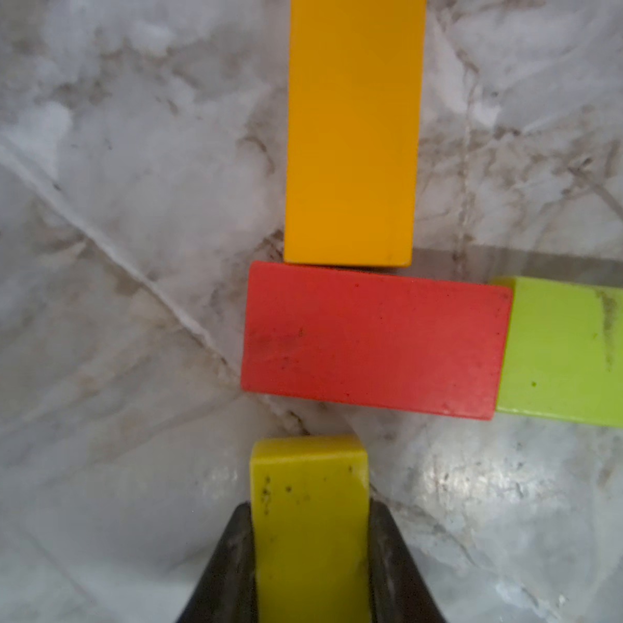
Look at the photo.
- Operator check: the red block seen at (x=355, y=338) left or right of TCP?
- Confirmed: right.
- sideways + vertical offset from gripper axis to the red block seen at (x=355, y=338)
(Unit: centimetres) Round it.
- You'd move 1cm right and 5cm up.
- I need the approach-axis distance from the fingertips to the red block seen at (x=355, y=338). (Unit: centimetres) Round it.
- About 1cm, forward only.
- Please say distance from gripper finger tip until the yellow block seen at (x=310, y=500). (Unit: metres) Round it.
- About 0.02m.
